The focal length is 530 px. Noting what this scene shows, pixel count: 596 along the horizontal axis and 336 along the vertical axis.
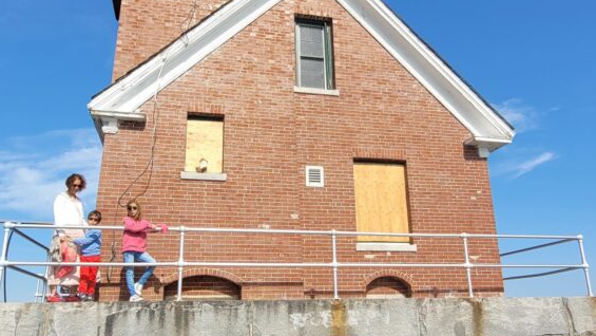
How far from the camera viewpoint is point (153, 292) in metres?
8.91

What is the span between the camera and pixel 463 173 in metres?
11.0

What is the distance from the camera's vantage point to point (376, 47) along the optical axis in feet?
37.7

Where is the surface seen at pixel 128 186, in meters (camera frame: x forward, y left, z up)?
(9.23, 3.00, -0.31)

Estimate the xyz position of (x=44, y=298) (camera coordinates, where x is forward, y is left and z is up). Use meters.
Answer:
(8.09, 3.93, -2.00)

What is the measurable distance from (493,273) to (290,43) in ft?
20.0

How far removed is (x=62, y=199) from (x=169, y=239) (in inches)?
77.4

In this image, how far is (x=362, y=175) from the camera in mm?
10614

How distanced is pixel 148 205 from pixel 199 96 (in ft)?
7.65

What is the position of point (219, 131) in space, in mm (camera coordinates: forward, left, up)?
(10197, 1522, 719)

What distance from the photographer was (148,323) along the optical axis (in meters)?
6.43

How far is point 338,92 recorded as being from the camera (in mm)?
10924

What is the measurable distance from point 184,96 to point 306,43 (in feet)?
9.99

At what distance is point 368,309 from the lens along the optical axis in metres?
7.27

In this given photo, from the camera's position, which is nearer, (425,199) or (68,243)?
(68,243)

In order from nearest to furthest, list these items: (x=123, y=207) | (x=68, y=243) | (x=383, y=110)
(x=68, y=243) < (x=123, y=207) < (x=383, y=110)

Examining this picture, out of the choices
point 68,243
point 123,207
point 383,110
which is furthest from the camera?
point 383,110

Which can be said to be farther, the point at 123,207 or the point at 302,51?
the point at 302,51

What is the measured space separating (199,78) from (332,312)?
533 centimetres

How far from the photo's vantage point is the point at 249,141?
10133 mm

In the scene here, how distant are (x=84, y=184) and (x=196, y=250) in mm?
2231

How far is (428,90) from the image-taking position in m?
11.3
